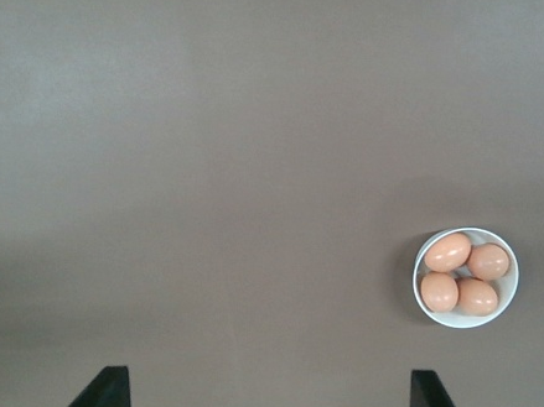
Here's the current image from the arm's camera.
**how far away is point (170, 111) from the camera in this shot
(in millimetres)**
559 millimetres.

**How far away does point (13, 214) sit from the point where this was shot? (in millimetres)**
598 millimetres.

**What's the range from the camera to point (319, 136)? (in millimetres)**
550 millimetres.

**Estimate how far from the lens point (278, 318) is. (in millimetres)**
597 millimetres.

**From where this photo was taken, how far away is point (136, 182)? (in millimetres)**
578 millimetres.

